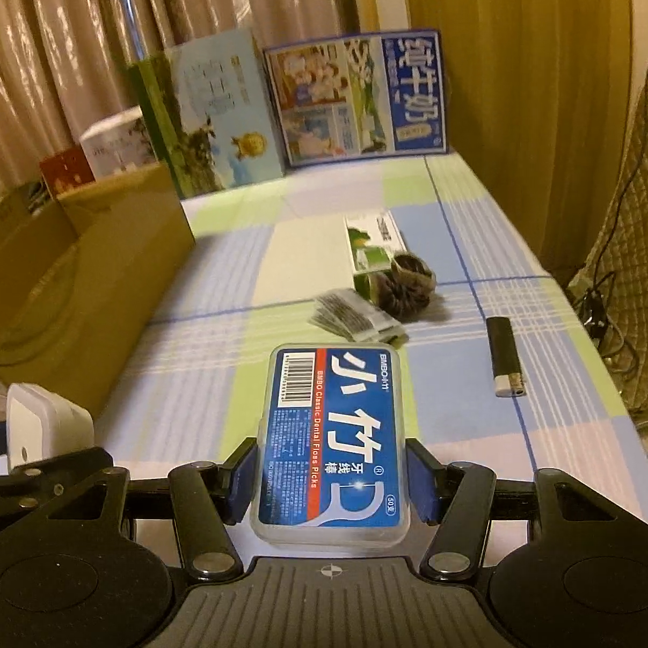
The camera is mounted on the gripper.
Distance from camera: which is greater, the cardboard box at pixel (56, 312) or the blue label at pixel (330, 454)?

The cardboard box

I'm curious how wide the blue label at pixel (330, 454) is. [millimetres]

Approximately 44 millimeters

